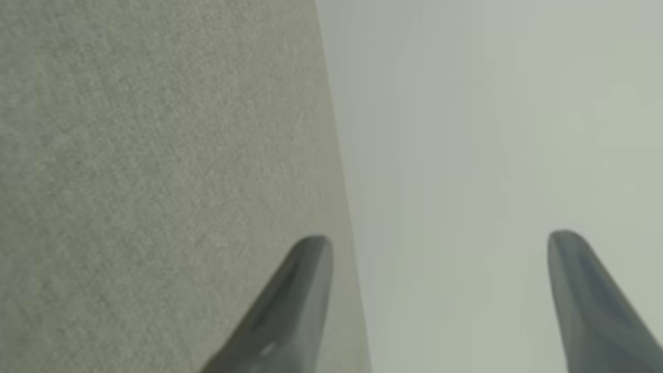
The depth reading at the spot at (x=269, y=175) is 0.277 metres.
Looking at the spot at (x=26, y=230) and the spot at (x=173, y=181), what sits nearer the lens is the spot at (x=26, y=230).
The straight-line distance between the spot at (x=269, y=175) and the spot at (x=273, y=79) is 0.046 metres.
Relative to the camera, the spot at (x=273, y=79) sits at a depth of 0.278 metres.
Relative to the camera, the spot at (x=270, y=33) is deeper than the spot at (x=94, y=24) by 0.098 metres.
